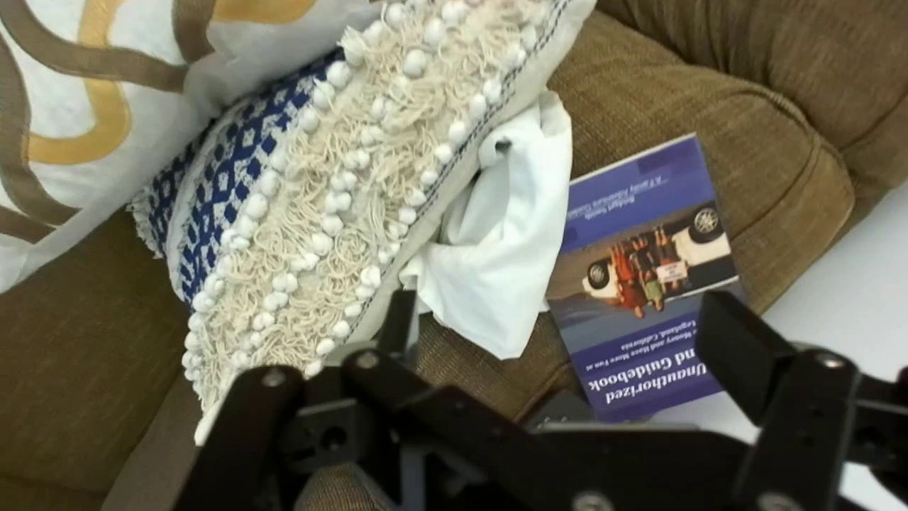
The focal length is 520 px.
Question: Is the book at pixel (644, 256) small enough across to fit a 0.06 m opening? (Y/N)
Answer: N

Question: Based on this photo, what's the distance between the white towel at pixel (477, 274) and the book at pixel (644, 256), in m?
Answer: About 0.152 m apart.

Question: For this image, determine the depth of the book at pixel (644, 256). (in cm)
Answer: The book at pixel (644, 256) sits about 42.7 cm away.

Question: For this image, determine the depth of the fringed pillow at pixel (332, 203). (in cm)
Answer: Looks like 36.8 cm.

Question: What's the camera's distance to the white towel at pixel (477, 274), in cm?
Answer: That's 36.8 cm.

